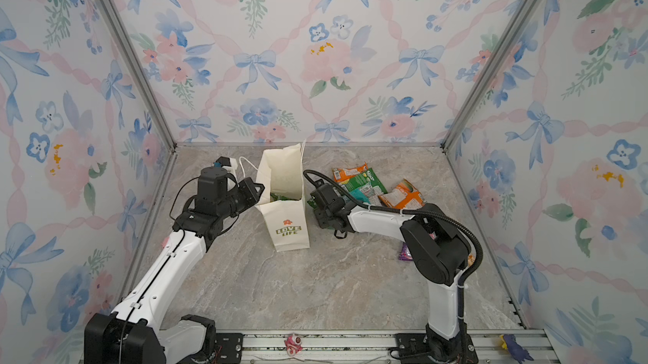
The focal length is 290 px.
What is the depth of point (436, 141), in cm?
126.4
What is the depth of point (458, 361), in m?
0.734
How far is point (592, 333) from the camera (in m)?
0.655
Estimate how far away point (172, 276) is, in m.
0.475
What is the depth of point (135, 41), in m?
0.922
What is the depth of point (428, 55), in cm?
96.8
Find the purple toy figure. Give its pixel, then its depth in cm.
(520, 354), 73.1 cm
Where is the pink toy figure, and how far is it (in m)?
(292, 343), 0.720 m
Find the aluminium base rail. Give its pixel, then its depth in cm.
(272, 360), 74.1 cm
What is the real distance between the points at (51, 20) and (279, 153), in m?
0.615
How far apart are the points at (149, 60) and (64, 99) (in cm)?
37.0
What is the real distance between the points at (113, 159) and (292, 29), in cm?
68.5
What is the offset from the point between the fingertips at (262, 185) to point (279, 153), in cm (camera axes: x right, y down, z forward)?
4.5, -9.6, 6.3
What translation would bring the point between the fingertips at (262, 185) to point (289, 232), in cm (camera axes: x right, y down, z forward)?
7.5, 14.1, 4.5
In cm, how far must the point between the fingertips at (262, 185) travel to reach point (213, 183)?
23.3
